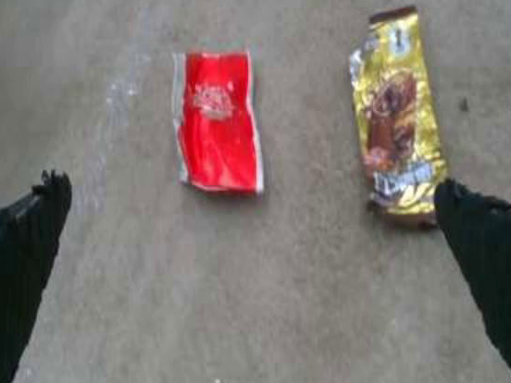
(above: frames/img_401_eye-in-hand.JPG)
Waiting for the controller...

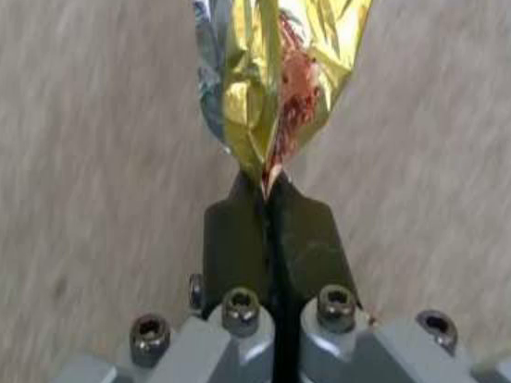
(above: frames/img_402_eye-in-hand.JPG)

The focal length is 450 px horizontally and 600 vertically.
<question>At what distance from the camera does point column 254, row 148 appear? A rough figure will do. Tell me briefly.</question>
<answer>Measured from the camera, point column 254, row 148 is 0.12m away.</answer>
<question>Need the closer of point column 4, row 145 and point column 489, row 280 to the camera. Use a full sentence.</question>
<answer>In this photo, of point column 4, row 145 and point column 489, row 280, the one closer to the camera is point column 4, row 145.</answer>
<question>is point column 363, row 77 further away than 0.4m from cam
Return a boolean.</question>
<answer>false</answer>
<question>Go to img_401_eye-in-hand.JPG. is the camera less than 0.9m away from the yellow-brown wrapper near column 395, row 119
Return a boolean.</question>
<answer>true</answer>
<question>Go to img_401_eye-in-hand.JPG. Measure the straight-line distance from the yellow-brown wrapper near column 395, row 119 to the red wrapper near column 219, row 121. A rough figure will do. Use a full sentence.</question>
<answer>The red wrapper near column 219, row 121 lies at a distance from the yellow-brown wrapper near column 395, row 119 of about 0.17m.</answer>
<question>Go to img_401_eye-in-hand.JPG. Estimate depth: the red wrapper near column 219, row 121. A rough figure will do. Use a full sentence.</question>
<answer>Relative to the camera, the red wrapper near column 219, row 121 sits at a depth of 0.46m.</answer>
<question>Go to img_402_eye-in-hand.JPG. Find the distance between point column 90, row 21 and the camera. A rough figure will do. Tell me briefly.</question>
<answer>Point column 90, row 21 sits 0.16m from the camera.</answer>
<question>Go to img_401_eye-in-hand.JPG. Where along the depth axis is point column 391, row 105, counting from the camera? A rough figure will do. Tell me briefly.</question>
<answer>The camera depth at point column 391, row 105 is 0.47m.</answer>
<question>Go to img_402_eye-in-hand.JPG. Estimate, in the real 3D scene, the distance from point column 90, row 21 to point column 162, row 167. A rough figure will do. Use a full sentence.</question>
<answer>The vector from point column 90, row 21 to point column 162, row 167 has a length of 0.05m.</answer>
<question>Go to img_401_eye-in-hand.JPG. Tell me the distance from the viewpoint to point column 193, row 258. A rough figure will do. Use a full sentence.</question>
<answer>The distance from the camera to point column 193, row 258 is 0.43m.</answer>
